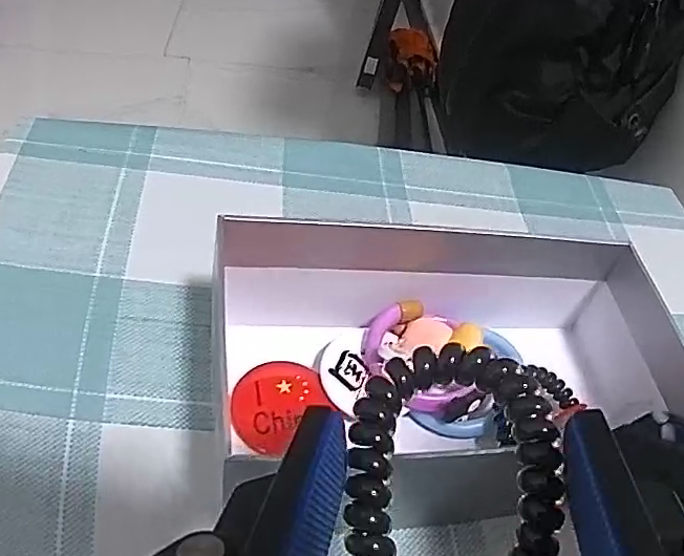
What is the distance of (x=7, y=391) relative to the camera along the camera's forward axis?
0.743ft

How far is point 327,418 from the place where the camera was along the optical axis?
113 millimetres

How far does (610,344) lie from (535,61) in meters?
0.334

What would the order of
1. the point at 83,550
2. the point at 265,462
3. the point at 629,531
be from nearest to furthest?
the point at 629,531, the point at 265,462, the point at 83,550

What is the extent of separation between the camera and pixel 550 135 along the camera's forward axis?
55.1 cm

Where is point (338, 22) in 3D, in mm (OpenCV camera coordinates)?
(-22, -575, 1387)

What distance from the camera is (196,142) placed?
0.350 m

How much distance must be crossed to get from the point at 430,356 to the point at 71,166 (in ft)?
0.836

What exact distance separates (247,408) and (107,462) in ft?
0.190

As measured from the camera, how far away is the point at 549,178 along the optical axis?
40.1 cm

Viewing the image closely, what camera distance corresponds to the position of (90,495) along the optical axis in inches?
8.25

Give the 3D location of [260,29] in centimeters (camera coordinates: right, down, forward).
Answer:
(-18.5, -51.9, 129.4)

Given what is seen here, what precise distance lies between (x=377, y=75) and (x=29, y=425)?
107.1 centimetres

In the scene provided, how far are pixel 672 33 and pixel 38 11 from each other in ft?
4.004

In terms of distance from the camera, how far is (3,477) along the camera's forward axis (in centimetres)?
20.4

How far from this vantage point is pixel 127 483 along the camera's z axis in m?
0.216

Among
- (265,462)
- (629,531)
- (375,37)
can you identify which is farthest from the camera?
(375,37)

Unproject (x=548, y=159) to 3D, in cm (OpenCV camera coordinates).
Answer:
(18.9, -11.0, 57.0)

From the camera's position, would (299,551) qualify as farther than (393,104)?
No

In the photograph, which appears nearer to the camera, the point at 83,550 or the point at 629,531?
the point at 629,531

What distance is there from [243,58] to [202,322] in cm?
104.8

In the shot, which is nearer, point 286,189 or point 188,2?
point 286,189

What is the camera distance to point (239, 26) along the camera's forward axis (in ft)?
4.214
